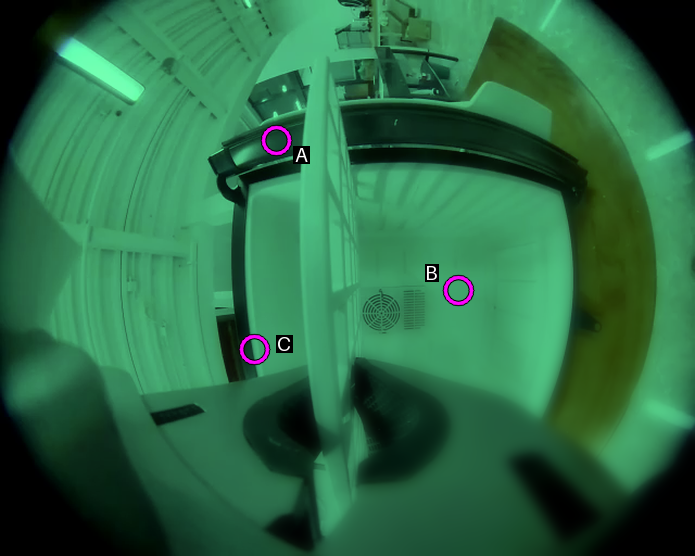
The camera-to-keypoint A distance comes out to 5 inches.
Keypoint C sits 6 inches from the camera.
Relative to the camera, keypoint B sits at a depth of 13 inches.
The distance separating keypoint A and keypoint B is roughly 16 inches.
